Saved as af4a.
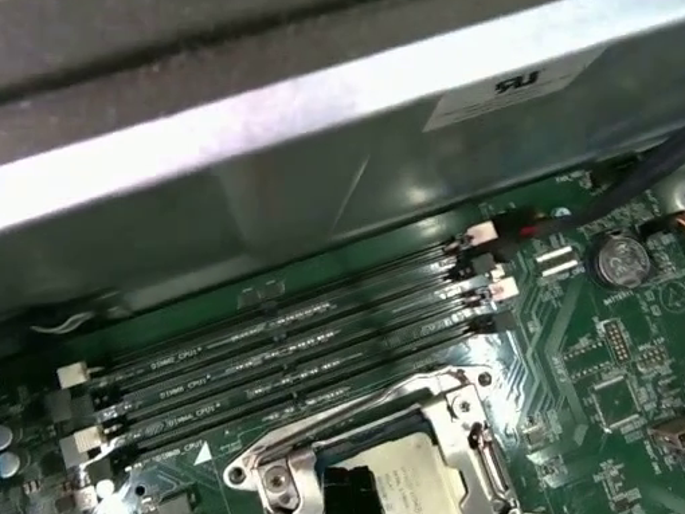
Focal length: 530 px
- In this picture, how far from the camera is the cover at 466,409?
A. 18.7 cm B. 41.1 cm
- A
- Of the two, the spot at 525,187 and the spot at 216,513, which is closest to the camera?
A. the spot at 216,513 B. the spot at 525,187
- A
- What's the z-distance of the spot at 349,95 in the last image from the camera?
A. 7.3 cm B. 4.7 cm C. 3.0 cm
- B
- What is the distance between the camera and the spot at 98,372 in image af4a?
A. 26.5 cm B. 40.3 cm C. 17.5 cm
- C
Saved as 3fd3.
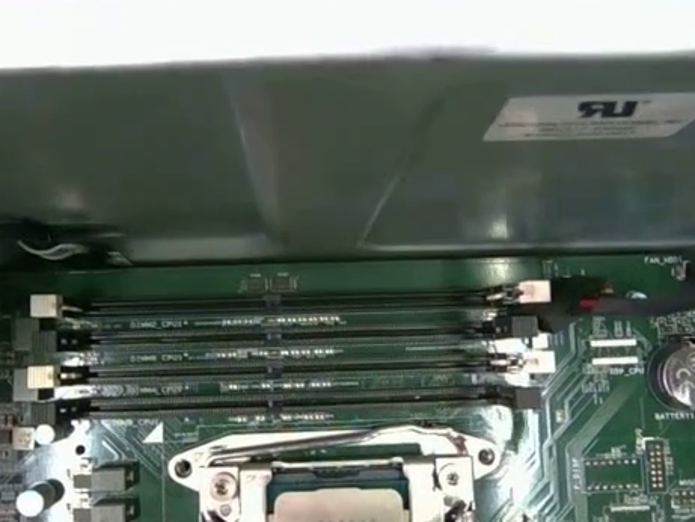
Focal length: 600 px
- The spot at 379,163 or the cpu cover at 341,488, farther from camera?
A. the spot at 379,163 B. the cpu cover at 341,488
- B
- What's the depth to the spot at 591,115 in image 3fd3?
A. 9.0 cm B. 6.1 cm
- A
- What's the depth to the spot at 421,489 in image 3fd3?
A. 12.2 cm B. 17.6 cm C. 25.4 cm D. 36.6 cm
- B
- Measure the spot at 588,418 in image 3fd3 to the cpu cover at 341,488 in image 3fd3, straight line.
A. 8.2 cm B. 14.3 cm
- A
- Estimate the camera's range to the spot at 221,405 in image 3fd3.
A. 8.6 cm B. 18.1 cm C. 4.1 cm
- B
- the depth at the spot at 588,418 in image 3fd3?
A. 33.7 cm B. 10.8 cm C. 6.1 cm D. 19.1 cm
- D
